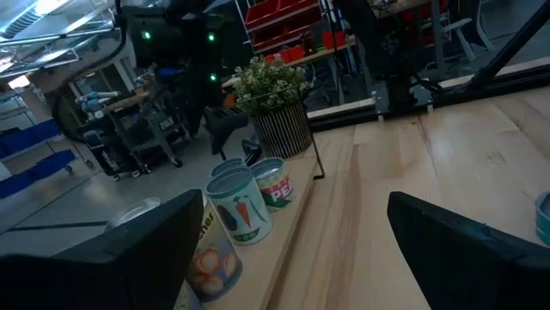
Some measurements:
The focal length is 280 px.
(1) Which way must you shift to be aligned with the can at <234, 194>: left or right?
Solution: Left.
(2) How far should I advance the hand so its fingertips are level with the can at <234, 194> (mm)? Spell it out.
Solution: One hundred ninety-five millimetres.
